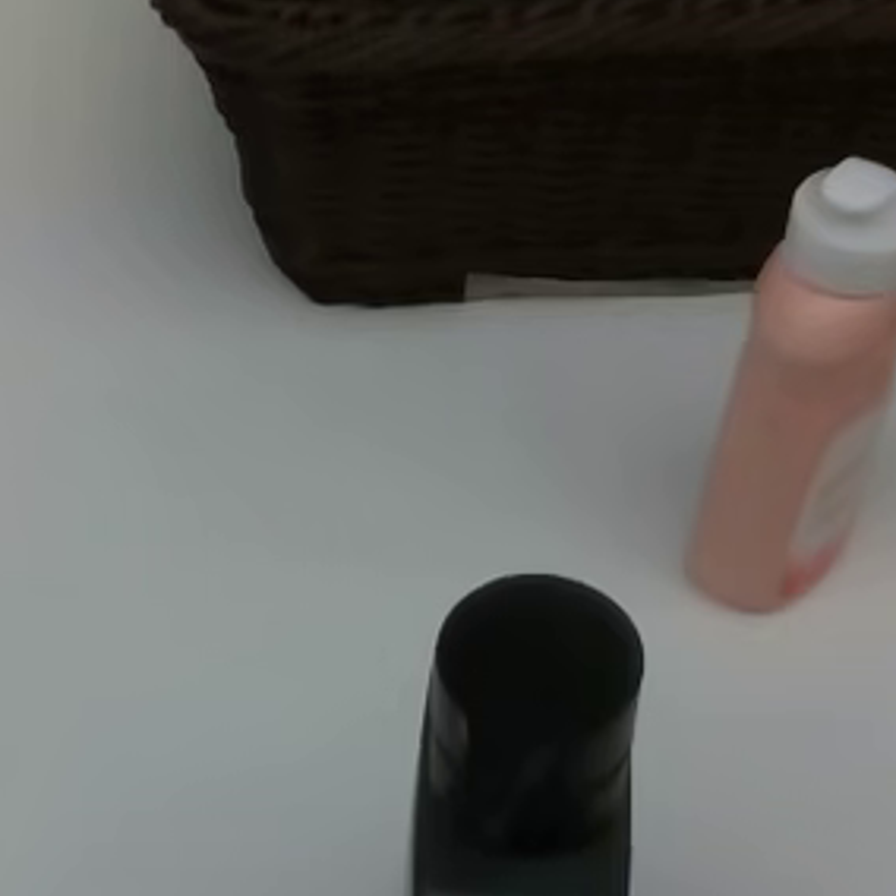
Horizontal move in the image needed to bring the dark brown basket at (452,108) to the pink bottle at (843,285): right.
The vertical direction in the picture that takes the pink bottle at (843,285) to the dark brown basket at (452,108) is up.
